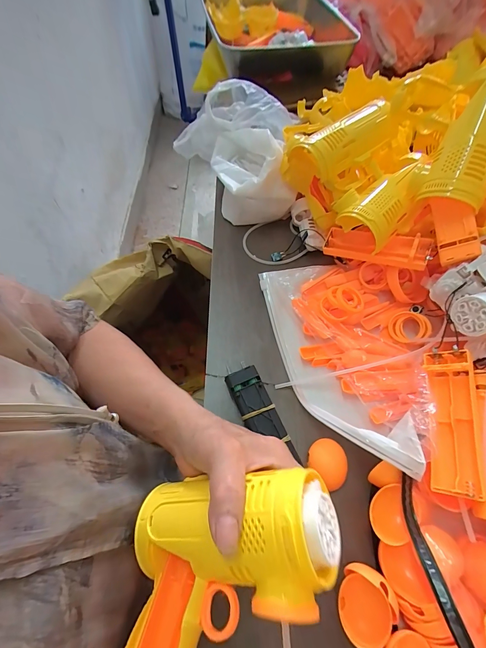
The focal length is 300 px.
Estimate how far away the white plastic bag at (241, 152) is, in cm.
43.7
